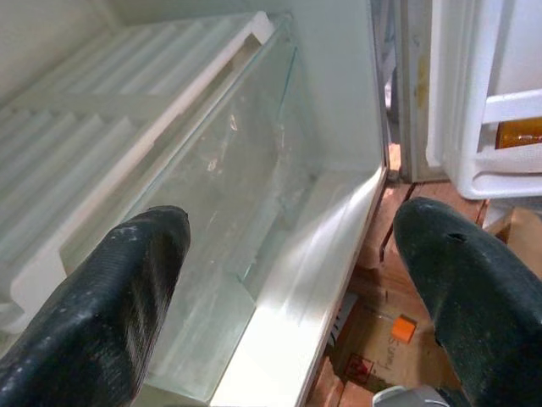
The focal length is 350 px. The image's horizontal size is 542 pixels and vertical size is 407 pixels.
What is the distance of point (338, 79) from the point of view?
0.394 meters

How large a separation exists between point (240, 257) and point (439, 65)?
0.928 ft

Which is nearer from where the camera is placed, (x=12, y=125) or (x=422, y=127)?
(x=12, y=125)

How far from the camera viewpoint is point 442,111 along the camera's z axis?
374 millimetres

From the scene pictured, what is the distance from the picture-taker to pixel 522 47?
310mm

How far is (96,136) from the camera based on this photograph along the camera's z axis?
26.5cm

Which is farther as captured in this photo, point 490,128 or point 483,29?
point 490,128

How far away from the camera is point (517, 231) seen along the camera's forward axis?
0.545 m

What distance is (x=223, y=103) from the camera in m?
0.294

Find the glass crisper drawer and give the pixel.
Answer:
(246, 196)

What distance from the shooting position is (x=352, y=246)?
16.30 inches

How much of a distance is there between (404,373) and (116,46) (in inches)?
23.43

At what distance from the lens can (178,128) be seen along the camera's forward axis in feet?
0.901

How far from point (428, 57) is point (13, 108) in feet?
1.400

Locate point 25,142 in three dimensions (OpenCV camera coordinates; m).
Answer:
(-0.214, -0.052, 0.295)

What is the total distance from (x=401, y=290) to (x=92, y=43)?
0.549 meters

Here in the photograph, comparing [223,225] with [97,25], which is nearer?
[223,225]

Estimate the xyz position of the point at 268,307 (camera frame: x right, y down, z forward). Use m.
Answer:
(-0.006, 0.119, 0.392)
